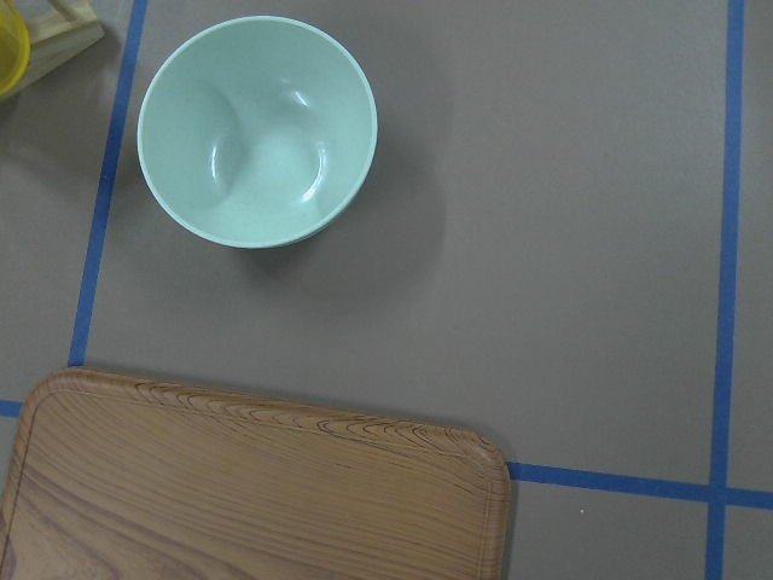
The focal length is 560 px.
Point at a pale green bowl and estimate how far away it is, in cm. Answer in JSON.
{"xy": [256, 129], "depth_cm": 36.3}
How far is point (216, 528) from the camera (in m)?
0.33
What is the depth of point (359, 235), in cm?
36.1
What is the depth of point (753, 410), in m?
0.33
